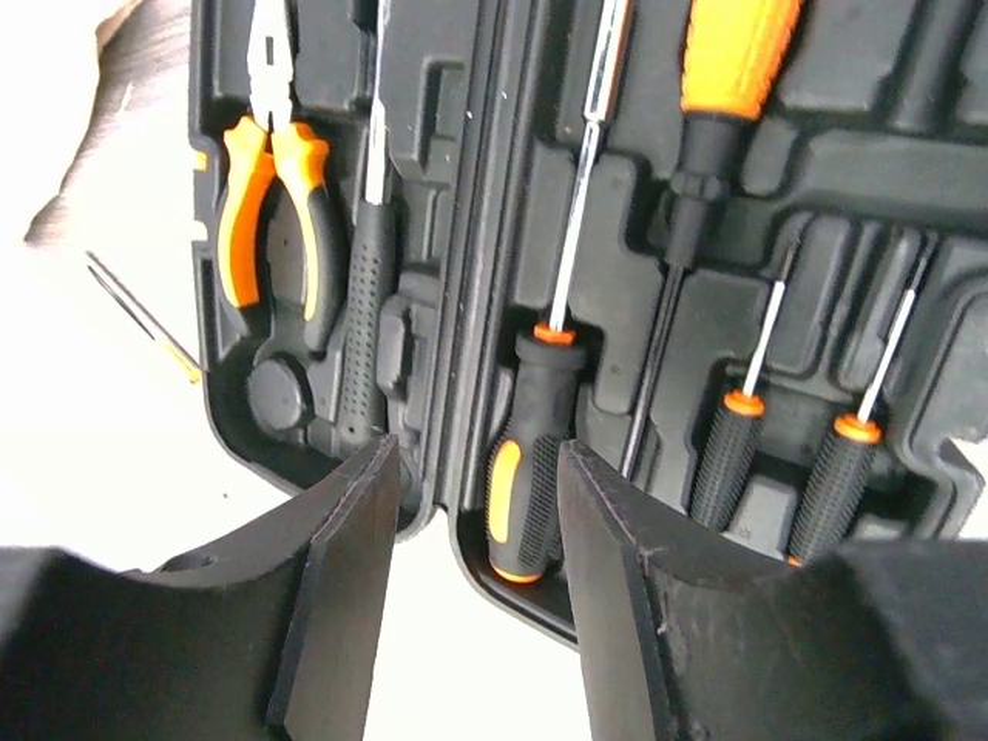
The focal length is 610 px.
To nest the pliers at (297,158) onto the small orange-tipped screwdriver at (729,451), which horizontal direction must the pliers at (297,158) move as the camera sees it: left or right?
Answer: Right.
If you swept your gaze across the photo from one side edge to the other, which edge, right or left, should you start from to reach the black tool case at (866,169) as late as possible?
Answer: Left.
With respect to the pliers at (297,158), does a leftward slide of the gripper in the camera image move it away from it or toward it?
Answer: Toward it.
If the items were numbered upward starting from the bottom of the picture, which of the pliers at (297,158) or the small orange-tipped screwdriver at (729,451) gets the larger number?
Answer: The pliers.
